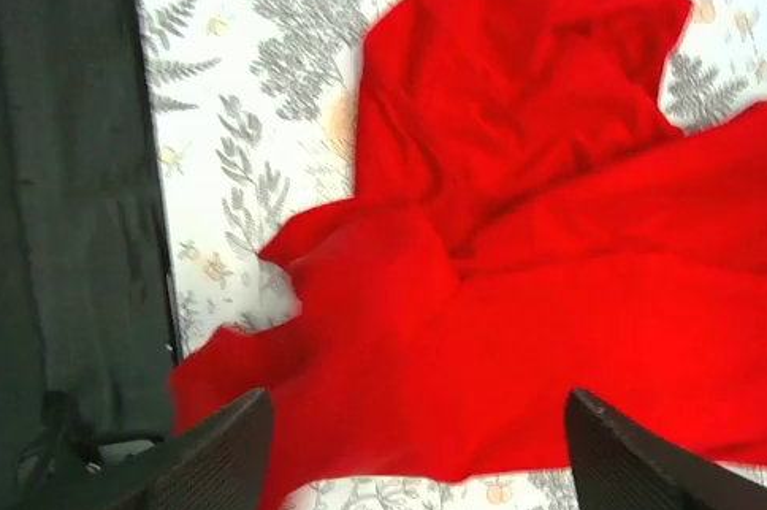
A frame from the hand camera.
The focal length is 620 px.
the red cloth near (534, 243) lateral side vs the fingertips = right
forward gap from the fingertips along the approach axis to the red cloth (mm) = 165
